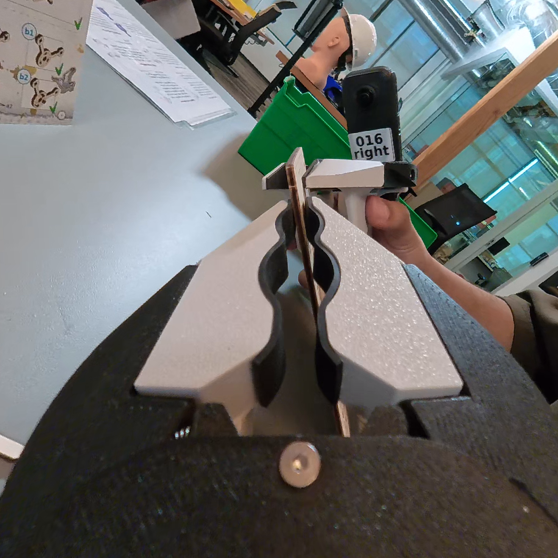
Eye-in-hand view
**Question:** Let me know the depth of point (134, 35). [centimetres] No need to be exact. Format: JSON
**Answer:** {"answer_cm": 43}

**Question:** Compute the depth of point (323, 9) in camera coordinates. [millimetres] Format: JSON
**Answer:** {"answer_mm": 1016}

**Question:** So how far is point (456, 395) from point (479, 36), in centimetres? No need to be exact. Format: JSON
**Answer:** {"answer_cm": 620}

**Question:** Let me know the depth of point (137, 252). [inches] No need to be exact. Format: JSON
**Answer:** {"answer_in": 8}

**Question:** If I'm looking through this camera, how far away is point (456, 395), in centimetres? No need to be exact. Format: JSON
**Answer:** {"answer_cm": 6}

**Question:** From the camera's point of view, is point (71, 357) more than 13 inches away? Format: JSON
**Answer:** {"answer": false}

